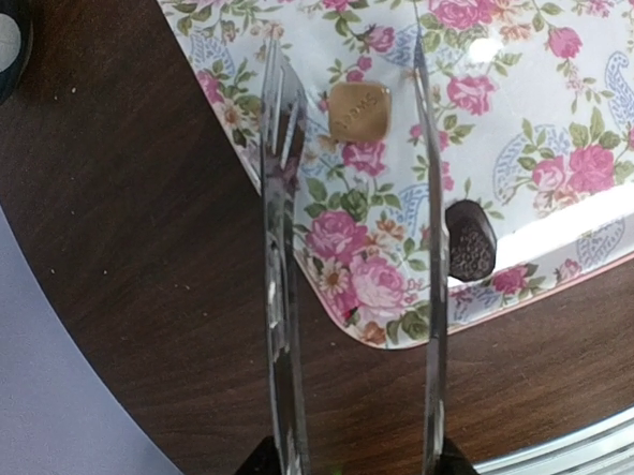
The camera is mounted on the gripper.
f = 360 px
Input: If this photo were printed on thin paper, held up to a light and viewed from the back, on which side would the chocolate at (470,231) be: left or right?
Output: left
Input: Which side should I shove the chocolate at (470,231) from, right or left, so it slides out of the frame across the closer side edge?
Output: left
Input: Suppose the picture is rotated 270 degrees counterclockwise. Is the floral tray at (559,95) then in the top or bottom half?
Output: bottom
